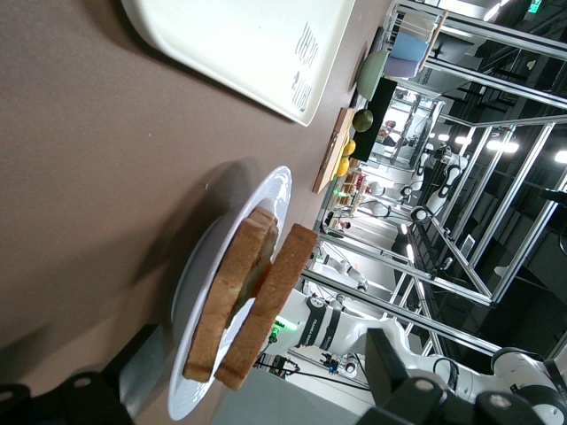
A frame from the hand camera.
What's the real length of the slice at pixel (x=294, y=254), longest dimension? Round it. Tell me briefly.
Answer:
I'd say 11 centimeters.
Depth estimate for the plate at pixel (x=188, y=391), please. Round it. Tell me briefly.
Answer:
It's 26 centimeters away.
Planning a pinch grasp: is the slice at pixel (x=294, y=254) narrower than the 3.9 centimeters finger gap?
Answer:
yes
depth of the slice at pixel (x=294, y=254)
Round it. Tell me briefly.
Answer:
Approximately 22 centimeters.
